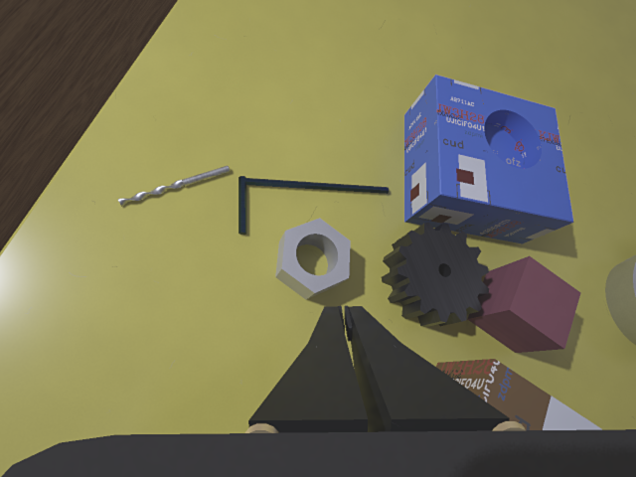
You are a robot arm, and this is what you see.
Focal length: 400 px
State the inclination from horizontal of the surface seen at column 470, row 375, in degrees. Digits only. 90
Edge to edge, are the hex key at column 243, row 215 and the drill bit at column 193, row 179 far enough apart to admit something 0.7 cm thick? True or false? False.
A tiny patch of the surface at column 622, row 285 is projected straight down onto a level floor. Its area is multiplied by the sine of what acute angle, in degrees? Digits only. 11
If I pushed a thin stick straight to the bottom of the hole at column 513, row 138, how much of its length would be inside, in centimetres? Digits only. 1.4
